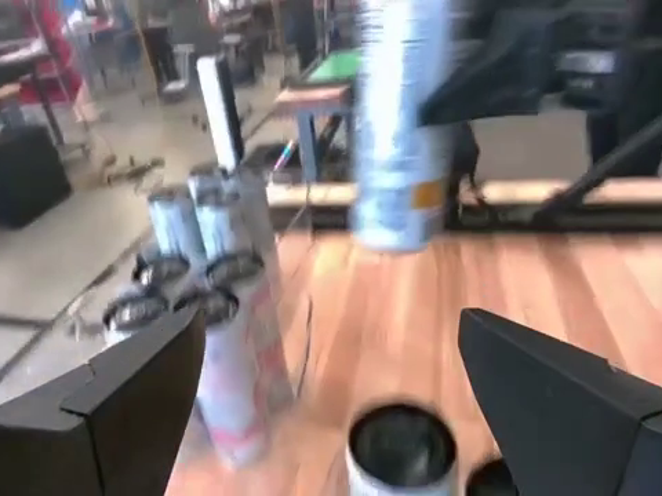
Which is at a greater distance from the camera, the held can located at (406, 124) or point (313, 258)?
Point (313, 258) is farther.
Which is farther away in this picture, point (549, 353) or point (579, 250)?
Looks like point (579, 250).
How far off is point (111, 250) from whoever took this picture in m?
It's roughly 2.64 metres from the lens.
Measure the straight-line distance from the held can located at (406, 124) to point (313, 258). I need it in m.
0.45 metres or so.
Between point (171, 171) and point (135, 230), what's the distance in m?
It's about 1.00 metres.
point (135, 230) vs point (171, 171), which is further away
It would be point (171, 171).
